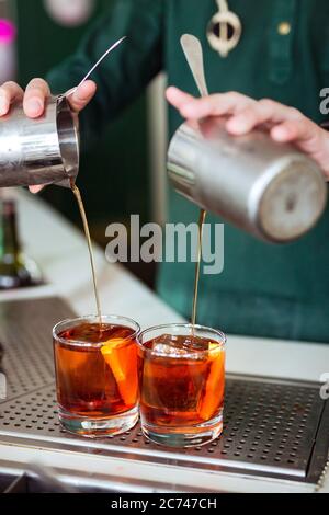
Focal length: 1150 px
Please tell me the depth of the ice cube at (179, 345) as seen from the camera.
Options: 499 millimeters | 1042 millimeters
1042 millimeters

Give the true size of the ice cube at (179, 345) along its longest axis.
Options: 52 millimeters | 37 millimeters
52 millimeters

